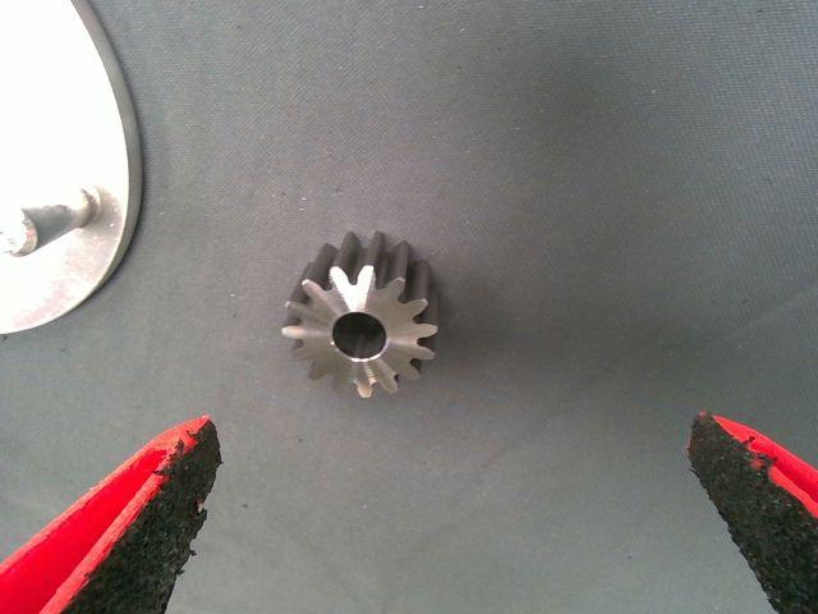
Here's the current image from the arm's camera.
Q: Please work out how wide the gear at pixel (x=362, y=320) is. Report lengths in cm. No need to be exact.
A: Around 4 centimetres across.
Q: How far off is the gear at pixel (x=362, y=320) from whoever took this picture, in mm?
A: Somewhere near 140 millimetres.
